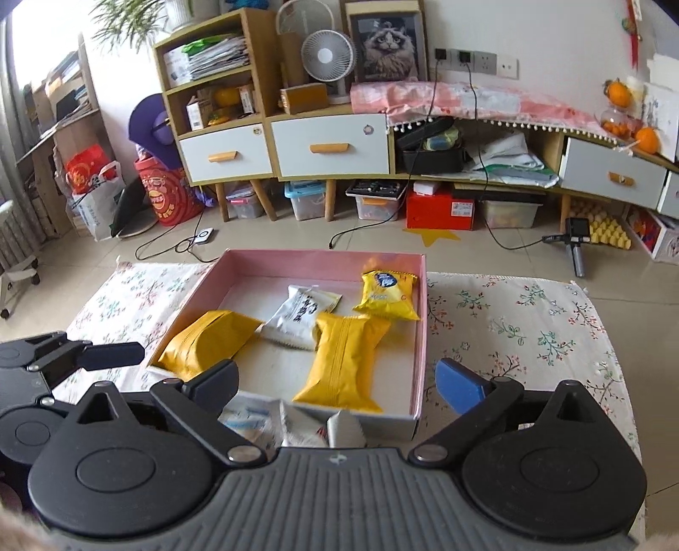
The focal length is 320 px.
Q: How far back is the point at (122, 282) relative to the floral cloth at (522, 335), as seen by the camera (millimeters)?
A: 164
Q: How far into the scene is the point at (344, 59), counting from the camera (millimeters)?
A: 797
Q: Between the point at (477, 238) and the pink box at (306, 257), which is at greater depth?
A: point at (477, 238)
Q: How far into the scene is the point at (429, 79), counting from the camera (millimeters)?
A: 891
Q: How much is the distance from the pink box at (306, 257) to the floral cloth at (522, 335) (millimeters)?
A: 263
